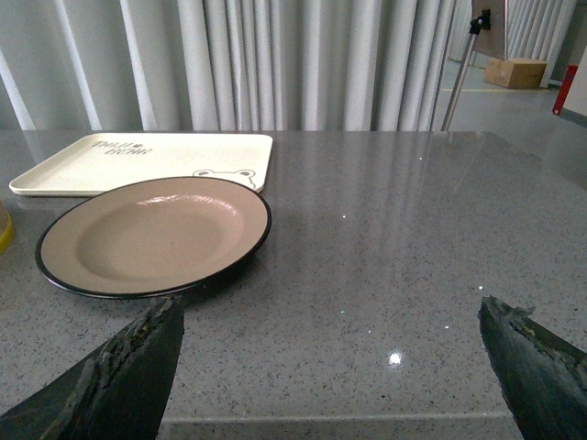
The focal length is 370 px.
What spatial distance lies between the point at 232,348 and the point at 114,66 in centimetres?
73.0

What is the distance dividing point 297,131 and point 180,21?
12.65 inches

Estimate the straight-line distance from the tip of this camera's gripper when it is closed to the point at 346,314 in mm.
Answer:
234

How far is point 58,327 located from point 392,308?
0.29m

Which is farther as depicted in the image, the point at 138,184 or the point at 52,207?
the point at 52,207

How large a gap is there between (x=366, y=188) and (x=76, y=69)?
2.148ft

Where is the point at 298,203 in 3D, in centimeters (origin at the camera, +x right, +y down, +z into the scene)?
(0.6, -3.0, 51.7)

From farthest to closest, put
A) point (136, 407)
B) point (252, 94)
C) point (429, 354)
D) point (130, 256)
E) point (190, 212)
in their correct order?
point (252, 94)
point (190, 212)
point (130, 256)
point (429, 354)
point (136, 407)

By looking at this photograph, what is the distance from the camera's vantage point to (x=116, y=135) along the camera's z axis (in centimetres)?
76.6

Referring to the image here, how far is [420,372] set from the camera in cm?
27.1

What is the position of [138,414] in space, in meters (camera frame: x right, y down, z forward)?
(-0.034, 0.042, 0.080)

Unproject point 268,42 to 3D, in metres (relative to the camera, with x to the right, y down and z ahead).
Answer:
(-0.050, -0.357, 0.711)

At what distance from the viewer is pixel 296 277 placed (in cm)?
37.1

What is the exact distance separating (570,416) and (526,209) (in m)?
0.52

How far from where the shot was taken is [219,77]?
75.4 cm

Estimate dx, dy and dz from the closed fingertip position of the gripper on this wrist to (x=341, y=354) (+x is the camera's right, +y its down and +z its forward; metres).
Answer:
(0.029, 0.079, 0.185)

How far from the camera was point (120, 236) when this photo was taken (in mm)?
397

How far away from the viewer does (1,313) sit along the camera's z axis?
1.056 ft

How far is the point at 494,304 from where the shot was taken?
9.4 centimetres

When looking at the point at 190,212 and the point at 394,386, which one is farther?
the point at 190,212

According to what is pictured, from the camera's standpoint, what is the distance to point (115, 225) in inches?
15.96

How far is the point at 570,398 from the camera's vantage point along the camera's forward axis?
7.0 cm

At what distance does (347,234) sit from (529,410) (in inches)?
14.34

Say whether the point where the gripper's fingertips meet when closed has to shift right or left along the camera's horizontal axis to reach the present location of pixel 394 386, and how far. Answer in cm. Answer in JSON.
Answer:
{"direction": "right", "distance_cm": 6.5}

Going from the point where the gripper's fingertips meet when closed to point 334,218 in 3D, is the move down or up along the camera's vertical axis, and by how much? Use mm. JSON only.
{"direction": "up", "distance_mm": 30}

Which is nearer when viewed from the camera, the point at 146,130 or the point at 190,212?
the point at 190,212

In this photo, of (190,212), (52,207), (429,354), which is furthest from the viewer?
(52,207)
